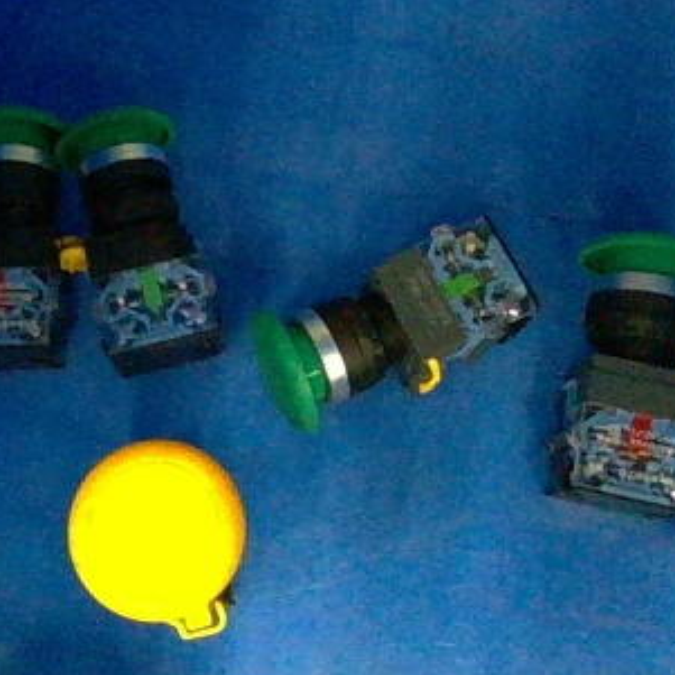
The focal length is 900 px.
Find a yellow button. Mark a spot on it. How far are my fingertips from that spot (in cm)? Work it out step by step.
Where the fingertips would meet: pixel (315, 499), depth ≈ 10.2 cm
Yellow button: pixel (158, 532), depth ≈ 19.1 cm
Ahead = object depth - fingertip depth = 19.1 - 10.2 = 8.9 cm
Right of the fingertips ≈ -2.6 cm
Down from the fingertips ≈ 2.6 cm
Distance = √(ahead² + right² + down²) = √(8.9² + (-2.6)² + 2.6²) = 9.6 cm
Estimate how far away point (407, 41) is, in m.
0.33
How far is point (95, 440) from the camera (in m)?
0.27
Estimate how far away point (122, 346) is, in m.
0.25
